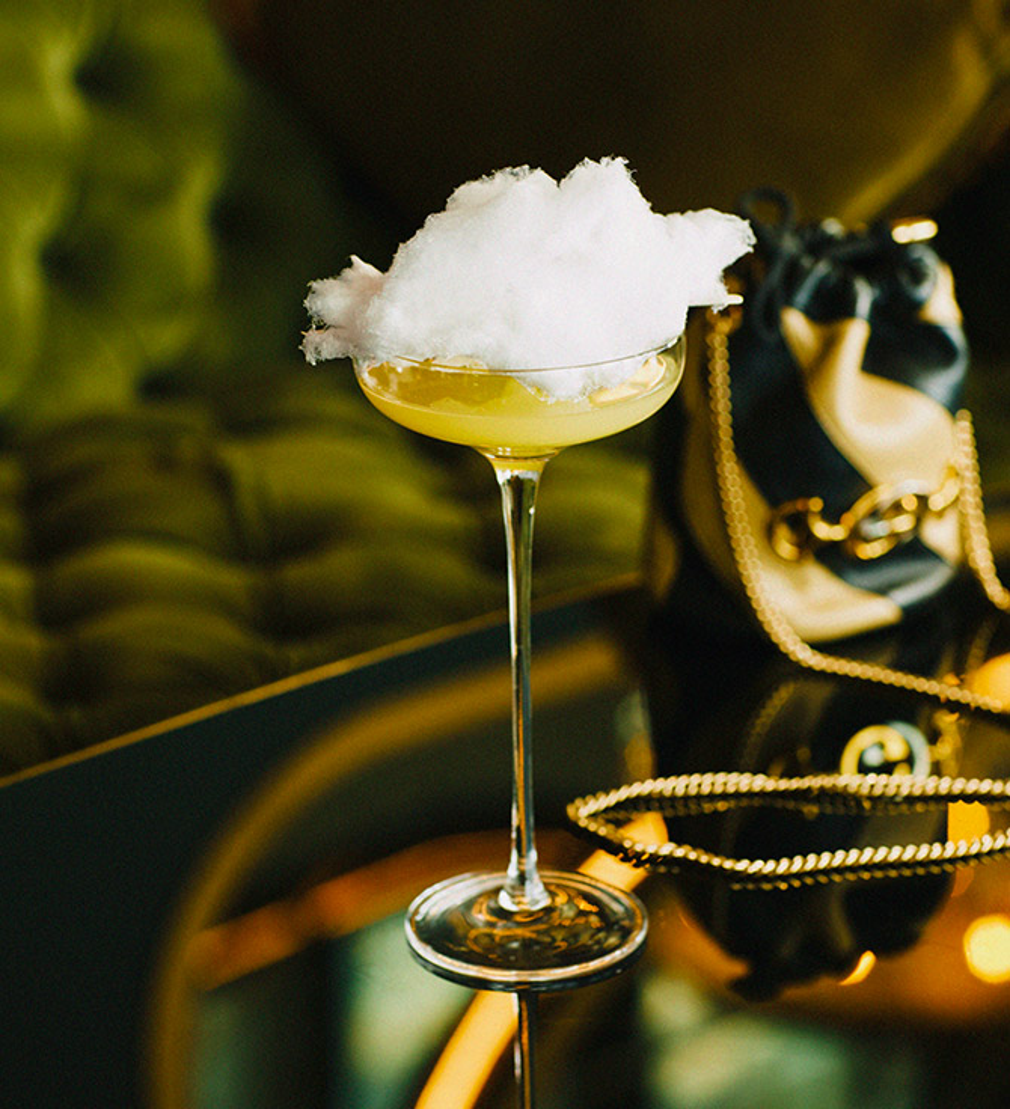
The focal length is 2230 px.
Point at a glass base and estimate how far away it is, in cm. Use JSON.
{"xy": [525, 937], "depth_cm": 66.0}
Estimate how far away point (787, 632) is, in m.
0.827
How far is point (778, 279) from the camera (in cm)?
81.7
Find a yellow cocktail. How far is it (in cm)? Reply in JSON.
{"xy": [517, 403], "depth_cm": 60.8}
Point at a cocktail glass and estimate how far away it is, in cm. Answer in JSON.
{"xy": [517, 449], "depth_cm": 64.2}
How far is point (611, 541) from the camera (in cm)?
109.2
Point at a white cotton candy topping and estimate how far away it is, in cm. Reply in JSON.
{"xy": [532, 279], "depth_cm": 59.1}
